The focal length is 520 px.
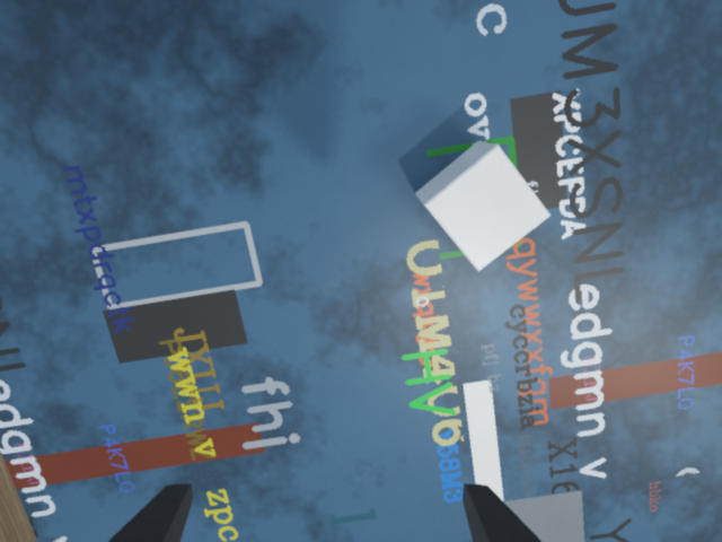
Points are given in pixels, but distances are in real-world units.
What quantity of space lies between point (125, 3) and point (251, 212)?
0.346 ft

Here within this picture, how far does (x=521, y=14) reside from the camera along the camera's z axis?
0.232 meters

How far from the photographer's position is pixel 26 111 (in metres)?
0.242

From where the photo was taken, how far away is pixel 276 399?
0.283 metres

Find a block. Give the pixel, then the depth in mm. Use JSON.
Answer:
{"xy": [483, 203], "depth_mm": 217}

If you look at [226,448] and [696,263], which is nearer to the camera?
[696,263]

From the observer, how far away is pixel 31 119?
0.243 m

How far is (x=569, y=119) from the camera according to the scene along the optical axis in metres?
0.245

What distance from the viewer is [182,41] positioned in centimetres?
23.4

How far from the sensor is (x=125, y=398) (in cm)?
28.2

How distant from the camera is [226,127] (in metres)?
0.245

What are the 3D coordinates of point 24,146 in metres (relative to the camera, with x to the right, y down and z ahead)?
(-0.159, -0.059, 0.246)

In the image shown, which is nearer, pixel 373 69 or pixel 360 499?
pixel 373 69

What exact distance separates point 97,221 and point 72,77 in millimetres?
67

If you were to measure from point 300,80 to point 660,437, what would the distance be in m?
0.271

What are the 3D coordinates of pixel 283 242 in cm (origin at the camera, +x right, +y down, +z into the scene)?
(-3.8, -1.4, 26.0)

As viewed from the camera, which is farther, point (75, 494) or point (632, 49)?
point (75, 494)

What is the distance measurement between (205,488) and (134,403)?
64 mm
